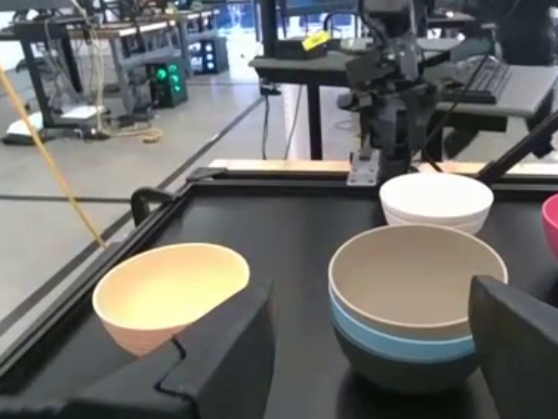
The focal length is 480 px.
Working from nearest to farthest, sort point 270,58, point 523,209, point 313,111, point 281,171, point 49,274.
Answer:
1. point 523,209
2. point 281,171
3. point 270,58
4. point 313,111
5. point 49,274

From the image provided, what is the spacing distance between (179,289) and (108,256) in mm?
182

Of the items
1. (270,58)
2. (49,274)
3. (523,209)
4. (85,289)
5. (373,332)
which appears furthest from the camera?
(49,274)

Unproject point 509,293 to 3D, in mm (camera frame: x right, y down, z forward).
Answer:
(45, 17, 89)

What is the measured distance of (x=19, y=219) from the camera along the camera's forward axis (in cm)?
277.4

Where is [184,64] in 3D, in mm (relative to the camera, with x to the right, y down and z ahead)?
(-926, -1444, 4921)

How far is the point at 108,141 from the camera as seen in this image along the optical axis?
3.96 metres

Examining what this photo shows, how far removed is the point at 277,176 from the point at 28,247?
6.622 ft

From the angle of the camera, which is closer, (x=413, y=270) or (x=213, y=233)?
(x=413, y=270)

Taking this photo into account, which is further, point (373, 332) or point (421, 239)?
point (421, 239)

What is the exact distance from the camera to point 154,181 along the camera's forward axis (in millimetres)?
3147

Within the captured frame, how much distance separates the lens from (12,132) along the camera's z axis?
4.03 m

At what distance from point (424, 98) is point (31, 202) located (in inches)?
114.07

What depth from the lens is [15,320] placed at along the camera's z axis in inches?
76.86

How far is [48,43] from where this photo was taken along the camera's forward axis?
4004 mm

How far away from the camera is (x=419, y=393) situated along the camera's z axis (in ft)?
1.25

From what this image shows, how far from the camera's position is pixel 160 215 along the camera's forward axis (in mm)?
767

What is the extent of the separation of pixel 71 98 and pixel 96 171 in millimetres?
1314

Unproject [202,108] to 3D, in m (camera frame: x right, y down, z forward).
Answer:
(-0.713, -0.954, 4.667)

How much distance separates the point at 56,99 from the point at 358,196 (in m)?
4.09

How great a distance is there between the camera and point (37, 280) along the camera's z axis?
2.21 m

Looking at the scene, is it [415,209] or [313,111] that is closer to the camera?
[415,209]
